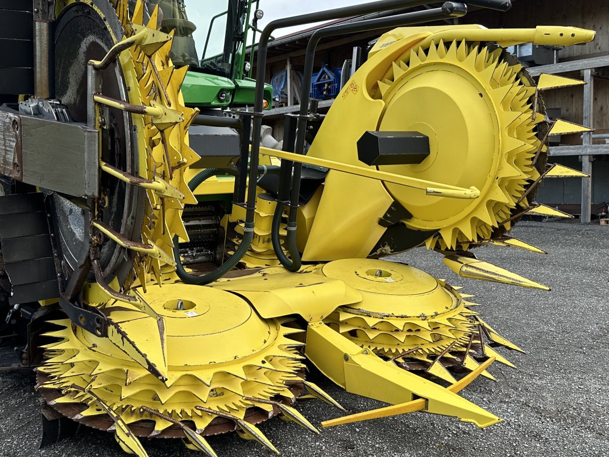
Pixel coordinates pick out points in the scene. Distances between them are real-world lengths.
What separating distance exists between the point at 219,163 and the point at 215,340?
92cm

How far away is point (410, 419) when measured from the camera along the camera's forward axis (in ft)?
7.86

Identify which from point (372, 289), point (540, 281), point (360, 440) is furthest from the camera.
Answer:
point (540, 281)

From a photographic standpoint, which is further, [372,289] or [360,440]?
[372,289]

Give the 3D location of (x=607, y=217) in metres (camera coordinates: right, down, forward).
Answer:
(4.89, -0.18, 9.77)

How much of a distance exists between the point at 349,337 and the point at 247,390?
27.2 inches

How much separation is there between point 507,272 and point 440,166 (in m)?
0.61

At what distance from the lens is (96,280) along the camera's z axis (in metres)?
1.83

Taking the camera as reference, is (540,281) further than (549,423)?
Yes

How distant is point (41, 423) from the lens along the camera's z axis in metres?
2.27

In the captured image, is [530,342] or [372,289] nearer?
[372,289]

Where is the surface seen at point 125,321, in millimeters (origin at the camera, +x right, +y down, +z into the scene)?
(-594, 310, 1946)

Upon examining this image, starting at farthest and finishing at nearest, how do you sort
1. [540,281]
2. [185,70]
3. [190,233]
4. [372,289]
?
[540,281] > [190,233] > [372,289] > [185,70]

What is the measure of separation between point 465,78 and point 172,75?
4.71ft

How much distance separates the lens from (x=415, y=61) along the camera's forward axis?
2.75m

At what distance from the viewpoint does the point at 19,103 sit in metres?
2.07

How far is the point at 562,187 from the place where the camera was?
11.4m

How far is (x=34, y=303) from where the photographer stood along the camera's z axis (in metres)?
2.41

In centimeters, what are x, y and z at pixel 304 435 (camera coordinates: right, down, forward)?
(0, 78, 223)

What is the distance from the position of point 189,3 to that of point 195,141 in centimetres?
127

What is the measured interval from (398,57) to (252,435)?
188 centimetres

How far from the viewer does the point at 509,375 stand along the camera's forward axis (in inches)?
116

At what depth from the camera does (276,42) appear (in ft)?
41.0
